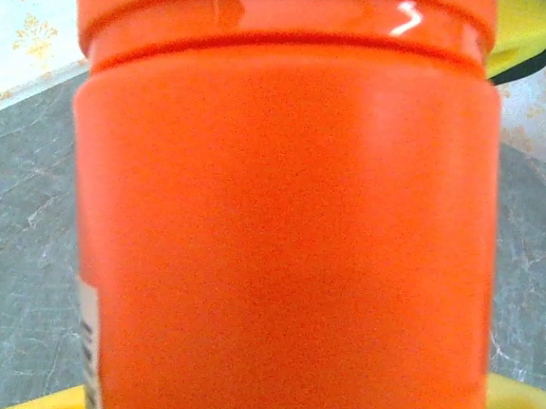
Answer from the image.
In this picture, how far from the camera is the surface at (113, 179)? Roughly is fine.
about 5 centimetres
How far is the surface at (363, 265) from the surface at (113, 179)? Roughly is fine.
about 3 centimetres
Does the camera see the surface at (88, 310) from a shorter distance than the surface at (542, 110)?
yes
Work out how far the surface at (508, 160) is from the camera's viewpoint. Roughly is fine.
about 55 centimetres
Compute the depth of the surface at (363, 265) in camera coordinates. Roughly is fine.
about 4 centimetres
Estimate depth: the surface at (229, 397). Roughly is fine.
about 4 centimetres
